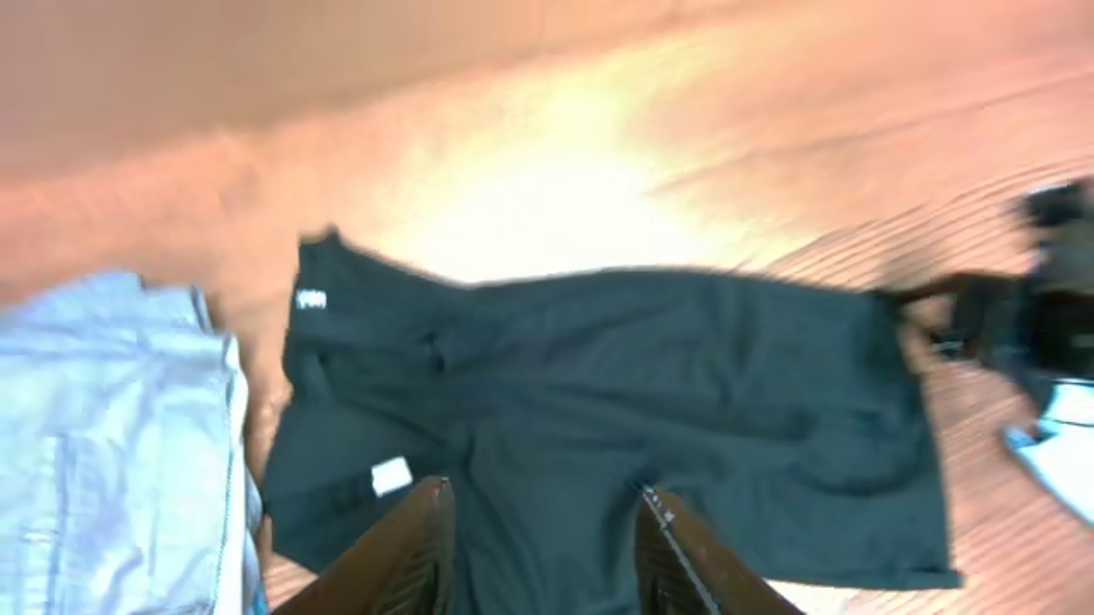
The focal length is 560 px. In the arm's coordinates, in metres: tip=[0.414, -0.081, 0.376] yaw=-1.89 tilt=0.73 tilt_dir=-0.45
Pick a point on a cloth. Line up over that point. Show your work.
Cloth: at (552, 390)
Spot straight below the gripper: (496, 470)
Gap right in the picture ≈ 0.046 m
Gap up in the picture ≈ 0.067 m
Picture right, in the arm's axes = (cos(yaw), sin(yaw)) = (cos(-1.89), sin(-1.89)) = (-0.314, -0.949)
Picture up, in the arm's axes = (-sin(yaw), cos(yaw)) = (0.949, -0.314)
Move = gap right × picture right + gap up × picture up = 0.046 × (-0.314, -0.949) + 0.067 × (0.949, -0.314) = (0.049, -0.065) m
Target = tip + move = (0.414, -0.081) + (0.049, -0.065) = (0.463, -0.146) m
Distance to move = √(0.049² + (-0.065)²) = 0.081 m
Already lined up (within 0.02 m)? 0.081 ≥ 0.02, so no
